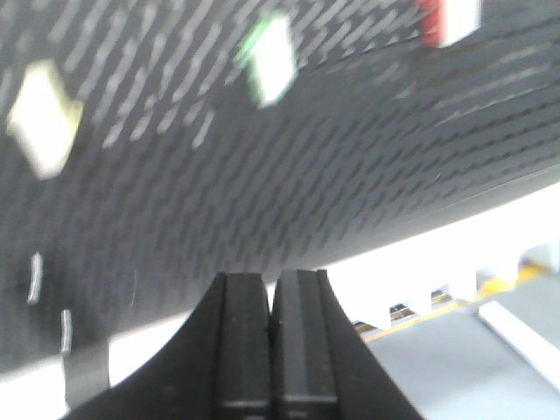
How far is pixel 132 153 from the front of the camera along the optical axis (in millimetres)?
263

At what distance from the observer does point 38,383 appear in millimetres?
289

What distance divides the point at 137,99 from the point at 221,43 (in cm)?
6.0

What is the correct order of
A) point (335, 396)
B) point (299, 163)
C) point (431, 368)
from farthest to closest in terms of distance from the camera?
point (431, 368)
point (299, 163)
point (335, 396)

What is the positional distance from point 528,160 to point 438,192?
88 mm

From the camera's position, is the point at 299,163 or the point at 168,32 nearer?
the point at 168,32

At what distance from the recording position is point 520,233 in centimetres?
35.4

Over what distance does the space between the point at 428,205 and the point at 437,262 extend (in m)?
0.046

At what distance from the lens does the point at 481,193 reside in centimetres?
36.3

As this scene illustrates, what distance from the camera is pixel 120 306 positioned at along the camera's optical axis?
0.988ft

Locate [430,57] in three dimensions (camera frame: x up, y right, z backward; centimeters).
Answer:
(9.2, 11.1, -30.3)

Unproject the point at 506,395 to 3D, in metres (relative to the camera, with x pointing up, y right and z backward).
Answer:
(-0.520, 0.593, -1.096)

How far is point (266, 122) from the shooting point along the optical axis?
0.286 metres

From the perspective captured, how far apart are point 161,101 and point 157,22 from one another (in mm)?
44

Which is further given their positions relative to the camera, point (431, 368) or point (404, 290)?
point (431, 368)

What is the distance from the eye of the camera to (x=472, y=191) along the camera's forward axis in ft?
1.182

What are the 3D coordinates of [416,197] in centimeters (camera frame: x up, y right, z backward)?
(-0.6, 11.6, -34.6)

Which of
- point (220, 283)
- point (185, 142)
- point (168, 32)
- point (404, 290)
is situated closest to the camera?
point (220, 283)

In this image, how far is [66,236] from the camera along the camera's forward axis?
0.270 m

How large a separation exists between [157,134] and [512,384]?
4.011 ft

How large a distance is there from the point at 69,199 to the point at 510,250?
331 mm

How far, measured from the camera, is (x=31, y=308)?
280 millimetres
